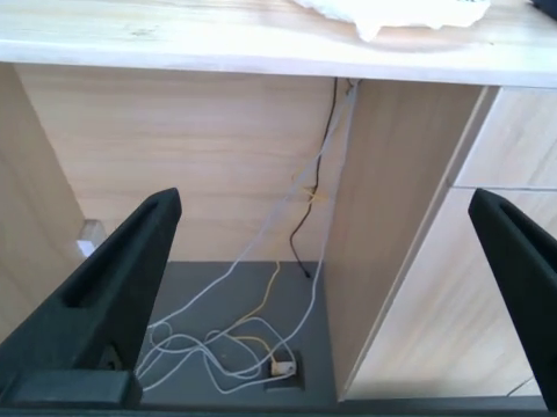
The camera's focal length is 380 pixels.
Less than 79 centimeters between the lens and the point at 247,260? no
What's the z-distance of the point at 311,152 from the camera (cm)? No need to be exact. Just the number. 102
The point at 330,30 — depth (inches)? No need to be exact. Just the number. 16
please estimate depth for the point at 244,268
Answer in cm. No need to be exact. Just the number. 132
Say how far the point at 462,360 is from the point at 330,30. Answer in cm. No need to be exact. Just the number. 75
